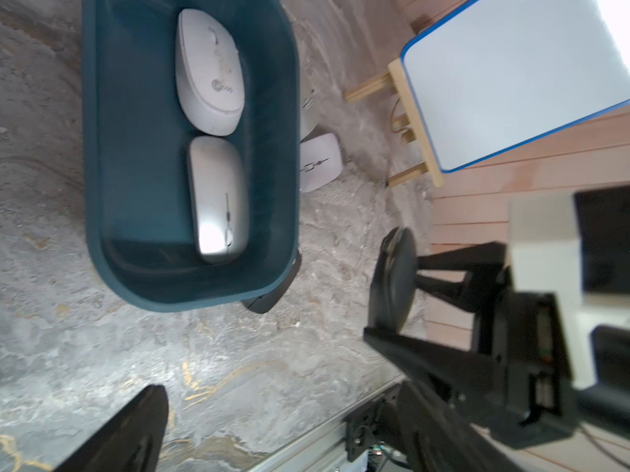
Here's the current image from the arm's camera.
Query: Looking at the silver mouse, how wide is it? No need to be exact. Don't use digits.
Result: fifty-four millimetres
Query: depth from camera for the teal storage box
No need to be exact. Don't use digits.
Result: two hundred fourteen millimetres
